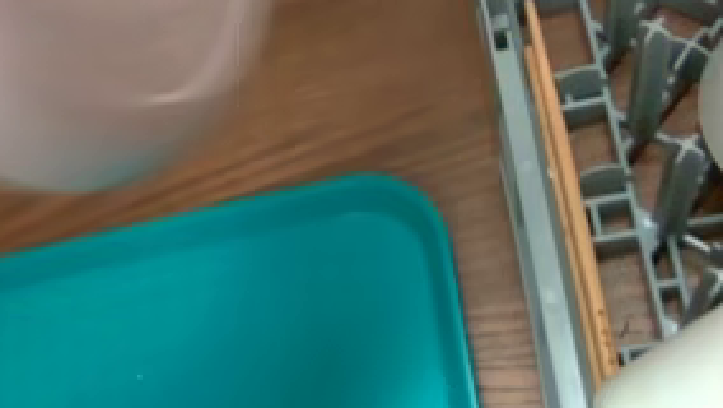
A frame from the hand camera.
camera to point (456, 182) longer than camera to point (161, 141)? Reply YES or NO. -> YES
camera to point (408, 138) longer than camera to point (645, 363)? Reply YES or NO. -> YES
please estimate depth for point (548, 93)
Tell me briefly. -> Estimated at 411 millimeters.
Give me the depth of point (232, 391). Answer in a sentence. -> The camera is 412 millimeters from point (232, 391).
